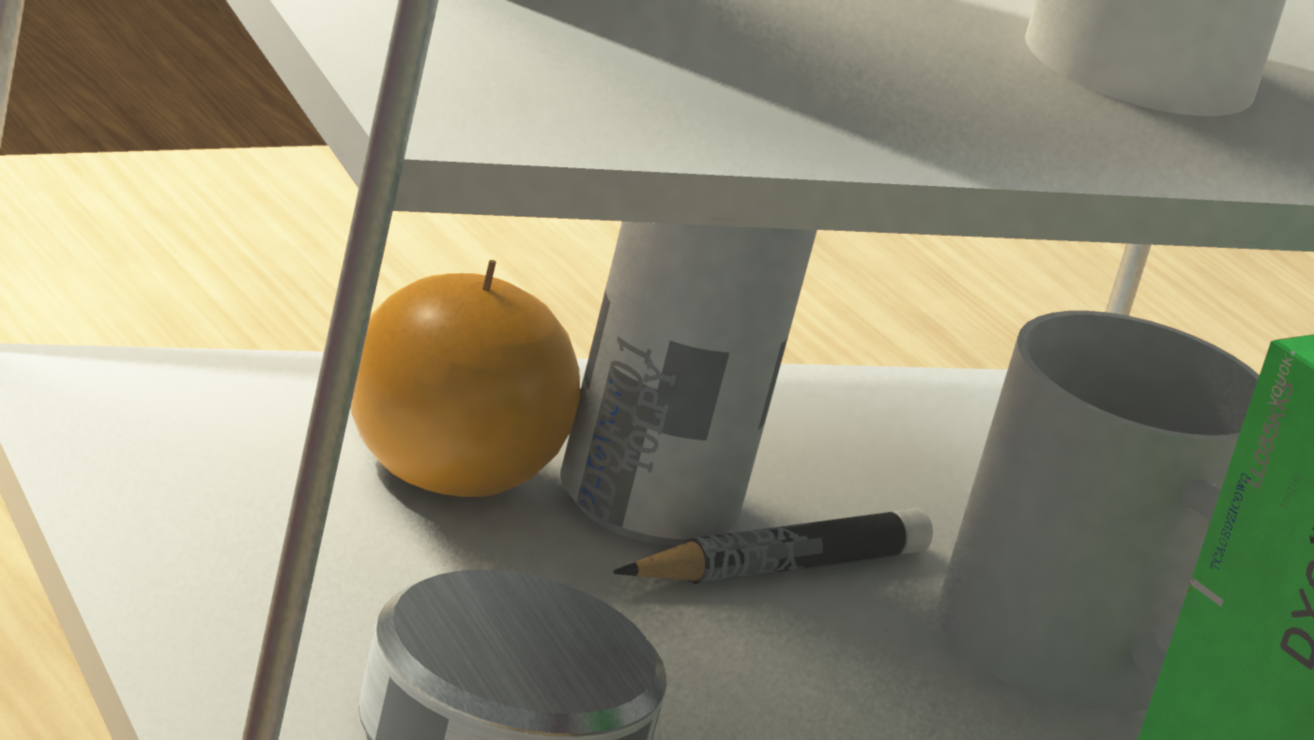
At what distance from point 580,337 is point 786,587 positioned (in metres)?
0.199

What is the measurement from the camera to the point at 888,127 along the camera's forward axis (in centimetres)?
96.6

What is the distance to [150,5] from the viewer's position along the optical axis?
401.8cm

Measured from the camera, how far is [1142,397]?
1214 millimetres

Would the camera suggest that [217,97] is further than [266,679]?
Yes

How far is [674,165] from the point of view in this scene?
908 millimetres

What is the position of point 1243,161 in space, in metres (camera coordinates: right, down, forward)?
(0.159, -0.057, 1.005)

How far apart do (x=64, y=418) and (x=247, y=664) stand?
0.148 metres

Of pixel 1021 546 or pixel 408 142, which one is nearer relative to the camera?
pixel 408 142

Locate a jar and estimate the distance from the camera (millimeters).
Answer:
(682, 376), 1170 millimeters

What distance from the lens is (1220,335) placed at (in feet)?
4.940

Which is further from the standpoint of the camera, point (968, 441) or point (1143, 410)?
point (968, 441)

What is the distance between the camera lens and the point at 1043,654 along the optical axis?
116.5 cm

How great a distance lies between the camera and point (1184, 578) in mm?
1157

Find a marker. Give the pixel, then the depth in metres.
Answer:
(788, 547), 1.197 metres

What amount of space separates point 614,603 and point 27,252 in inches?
11.41

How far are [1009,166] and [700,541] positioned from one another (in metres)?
0.257

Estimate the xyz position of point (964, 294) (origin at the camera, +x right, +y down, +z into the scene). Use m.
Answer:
(0.123, -0.030, 1.483)

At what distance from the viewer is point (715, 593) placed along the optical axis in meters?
1.182
